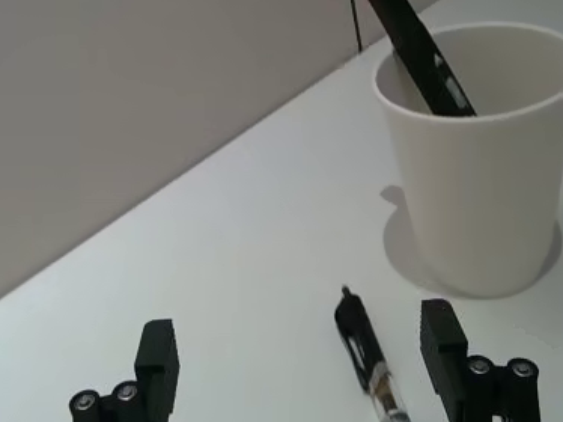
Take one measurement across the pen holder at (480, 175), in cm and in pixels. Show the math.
Actual span: about 12.6 cm
Edge pixels: (438, 279), (490, 24)
Apparent span = sqrt((490 - 438)^2 + (279 - 24)^2) = 260 px
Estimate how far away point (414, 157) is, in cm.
24.8
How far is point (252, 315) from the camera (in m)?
0.32
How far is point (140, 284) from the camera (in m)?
0.35
